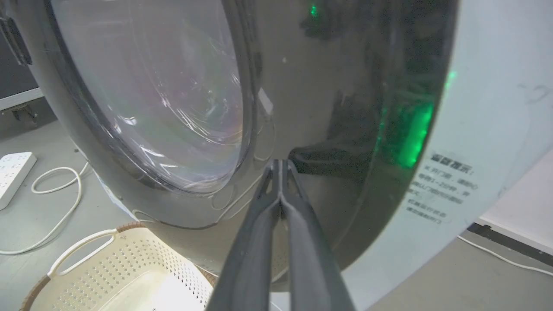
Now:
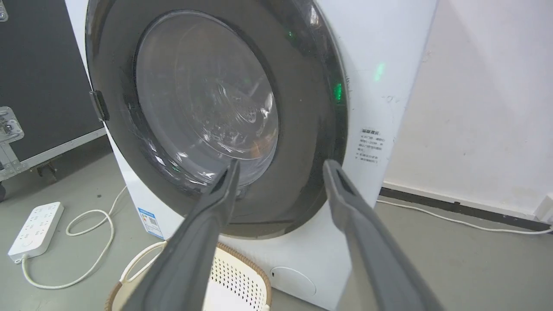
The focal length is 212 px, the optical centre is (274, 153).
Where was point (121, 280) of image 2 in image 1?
[49, 274]
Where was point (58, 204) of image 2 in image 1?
[29, 154]
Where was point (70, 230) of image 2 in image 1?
[36, 187]
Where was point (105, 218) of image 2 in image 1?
[75, 179]
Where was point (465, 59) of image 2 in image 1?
out of view
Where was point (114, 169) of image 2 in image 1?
hidden
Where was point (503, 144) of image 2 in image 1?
out of view
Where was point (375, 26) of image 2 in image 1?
out of view
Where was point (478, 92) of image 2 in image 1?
out of view
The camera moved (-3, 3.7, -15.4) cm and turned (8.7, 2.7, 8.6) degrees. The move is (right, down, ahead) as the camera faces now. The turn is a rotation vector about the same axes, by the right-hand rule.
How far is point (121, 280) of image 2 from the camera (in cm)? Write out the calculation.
Match in image 1: (49, 274)
Lens distortion: too large to triangulate
Depth by eye ≈ 42.6 cm
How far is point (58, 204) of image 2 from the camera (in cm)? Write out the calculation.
Match in image 1: (29, 154)
Lens distortion: too large to triangulate
Depth by eye ≈ 80.0 cm
